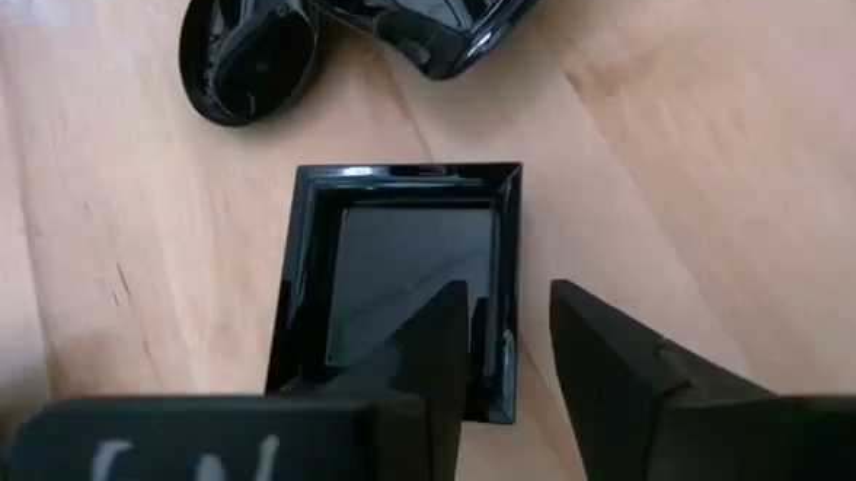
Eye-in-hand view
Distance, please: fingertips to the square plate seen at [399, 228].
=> Looks like 0.037 m.
